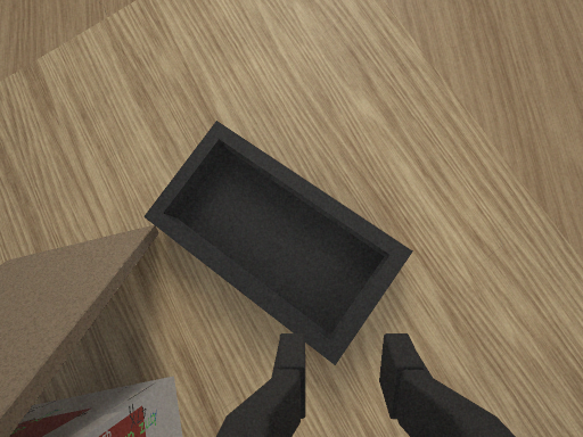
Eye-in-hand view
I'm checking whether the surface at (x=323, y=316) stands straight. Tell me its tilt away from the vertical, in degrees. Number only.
90
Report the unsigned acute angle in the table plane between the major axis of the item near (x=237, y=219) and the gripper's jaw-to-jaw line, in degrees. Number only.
36
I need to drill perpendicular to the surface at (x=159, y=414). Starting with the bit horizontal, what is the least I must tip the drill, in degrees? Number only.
0
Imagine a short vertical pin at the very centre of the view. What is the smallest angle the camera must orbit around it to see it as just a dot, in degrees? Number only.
11
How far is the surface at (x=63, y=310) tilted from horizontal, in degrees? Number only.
55
